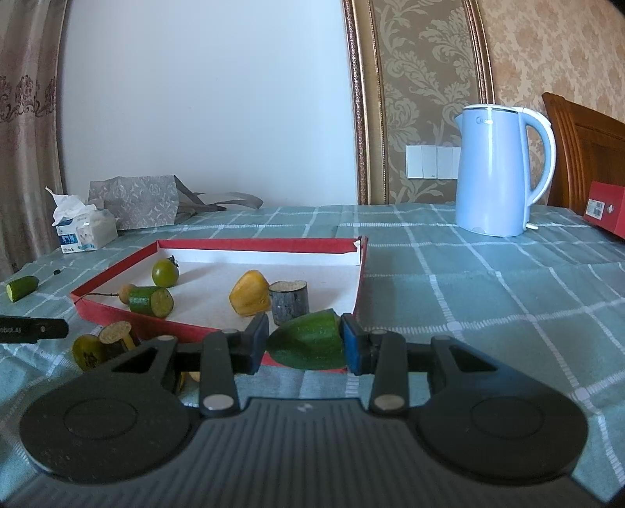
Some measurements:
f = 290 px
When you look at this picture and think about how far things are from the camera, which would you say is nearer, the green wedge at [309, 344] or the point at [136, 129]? The green wedge at [309, 344].
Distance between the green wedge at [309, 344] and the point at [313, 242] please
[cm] About 25.4 cm.
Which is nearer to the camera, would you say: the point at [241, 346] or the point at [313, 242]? The point at [241, 346].
